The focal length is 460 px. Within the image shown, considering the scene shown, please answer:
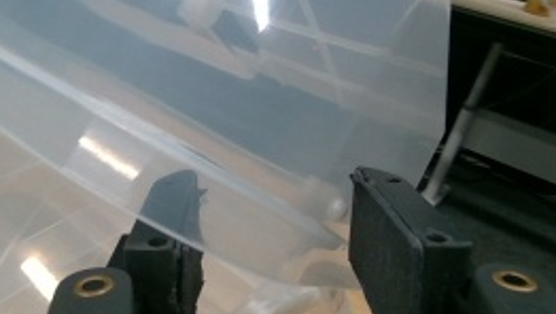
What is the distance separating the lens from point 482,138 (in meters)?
1.552

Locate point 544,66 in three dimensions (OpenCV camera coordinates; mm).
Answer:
(870, -295, 1598)

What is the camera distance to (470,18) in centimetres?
96.4

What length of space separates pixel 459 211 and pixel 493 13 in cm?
89.1

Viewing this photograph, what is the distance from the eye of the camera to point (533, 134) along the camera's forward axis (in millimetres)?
1472

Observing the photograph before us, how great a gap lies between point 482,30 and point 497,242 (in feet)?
2.872

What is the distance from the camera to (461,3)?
1019mm

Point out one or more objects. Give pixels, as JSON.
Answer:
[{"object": "lid", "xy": [141, 54]}]

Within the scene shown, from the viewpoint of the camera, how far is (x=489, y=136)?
1.538m

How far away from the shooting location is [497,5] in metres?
1.088

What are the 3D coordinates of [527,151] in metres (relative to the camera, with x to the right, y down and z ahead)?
(0.766, -0.015, 1.491)

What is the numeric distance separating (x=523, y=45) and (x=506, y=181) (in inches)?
45.33

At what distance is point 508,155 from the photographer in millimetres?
1531

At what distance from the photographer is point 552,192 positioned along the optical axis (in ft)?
6.040
